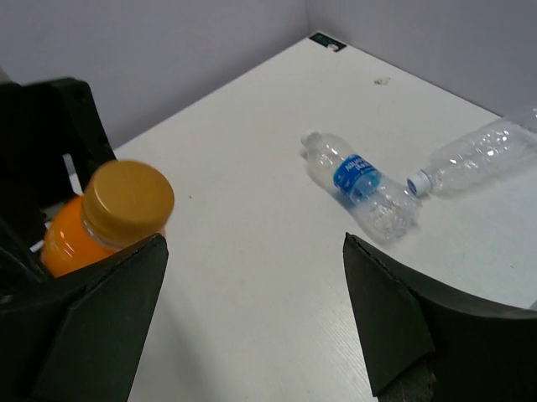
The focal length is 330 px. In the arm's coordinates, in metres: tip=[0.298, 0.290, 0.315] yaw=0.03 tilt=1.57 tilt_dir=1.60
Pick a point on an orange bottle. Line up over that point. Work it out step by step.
Orange bottle: at (105, 219)
Where the gripper would land: (317, 379)
Offset right in the image ≈ -0.064 m
Offset up in the image ≈ 0.006 m
Image right, in the arm's axes = (cos(yaw), sin(yaw)) = (cos(0.03), sin(0.03)) = (1.000, 0.030)
Image up, in the arm's axes = (-sin(yaw), cos(yaw)) = (-0.030, 1.000)
Move = offset right × image right + offset up × image up = -0.064 × (1.000, 0.030) + 0.006 × (-0.030, 1.000) = (-0.064, 0.004) m
Target = tip + move = (0.298, 0.290) + (-0.064, 0.004) = (0.234, 0.294) m
Distance to move = √((-0.064)² + 0.004²) = 0.064 m
Lined up before the move (within 0.02 m)? 0.064 ≥ 0.02, so no
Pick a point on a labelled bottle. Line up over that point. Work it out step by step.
Labelled bottle: at (361, 184)
Where the gripper would land: (317, 379)
Offset right in the image ≈ 0.086 m
Offset up in the image ≈ 0.231 m
Image right, in the arm's axes = (cos(yaw), sin(yaw)) = (cos(0.03), sin(0.03)) = (1.000, 0.030)
Image up, in the arm's axes = (-sin(yaw), cos(yaw)) = (-0.030, 1.000)
Move = offset right × image right + offset up × image up = 0.086 × (1.000, 0.030) + 0.231 × (-0.030, 1.000) = (0.079, 0.234) m
Target = tip + move = (0.298, 0.290) + (0.079, 0.234) = (0.377, 0.524) m
Distance to move = √(0.079² + 0.234²) = 0.247 m
Lined up before the move (within 0.02 m)? 0.247 ≥ 0.02, so no
